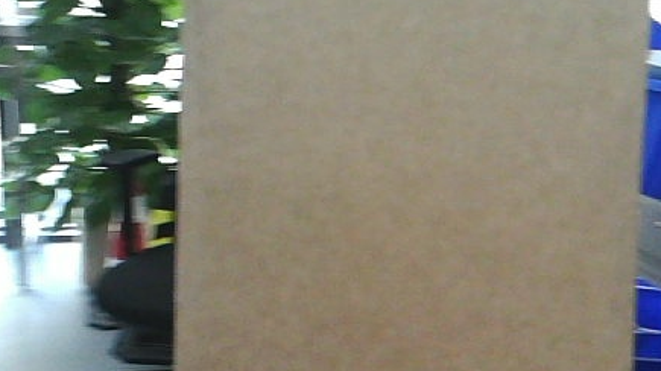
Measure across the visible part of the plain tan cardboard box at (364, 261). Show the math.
Physical size: about 4.9 cm
Edges: (179, 257), (634, 268)
Apparent size = sqrt((634 - 179)^2 + (268 - 257)^2) = 455 px
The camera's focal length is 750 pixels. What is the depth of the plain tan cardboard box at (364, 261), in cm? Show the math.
Depth = focal length * physical size / apparent size = 750 * 4.9 / 455 = 8.1 cm
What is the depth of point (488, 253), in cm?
8.5
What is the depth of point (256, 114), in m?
0.081
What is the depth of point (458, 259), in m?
0.085
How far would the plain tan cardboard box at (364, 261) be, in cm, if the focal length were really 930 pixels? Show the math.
Depth = focal length * physical size / apparent size = 930 * 4.9 / 455 = 10.0 cm
